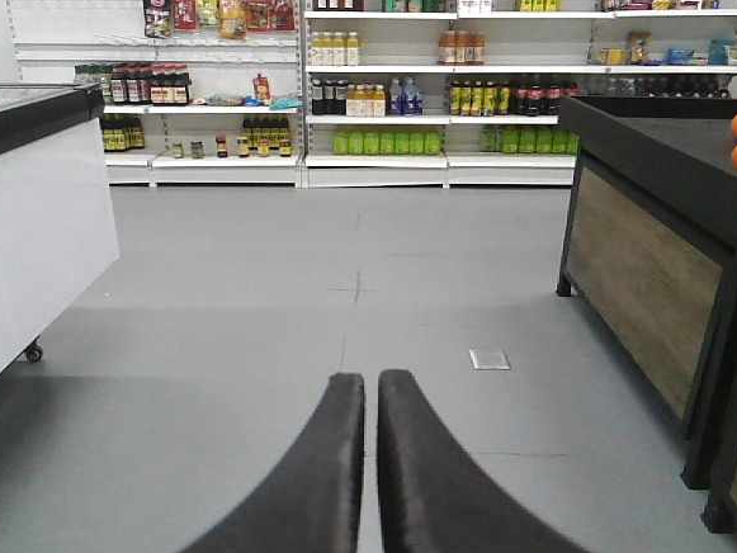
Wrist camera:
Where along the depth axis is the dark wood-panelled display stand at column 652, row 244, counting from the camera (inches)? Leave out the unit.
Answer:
64.5
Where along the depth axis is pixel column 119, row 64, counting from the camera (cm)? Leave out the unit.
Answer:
402.6
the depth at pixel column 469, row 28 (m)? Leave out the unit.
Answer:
3.948
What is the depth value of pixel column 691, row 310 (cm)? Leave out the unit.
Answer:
144.5
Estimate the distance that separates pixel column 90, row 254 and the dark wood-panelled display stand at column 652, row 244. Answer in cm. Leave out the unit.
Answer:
150.3
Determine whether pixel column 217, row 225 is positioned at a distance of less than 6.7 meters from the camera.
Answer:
Yes.
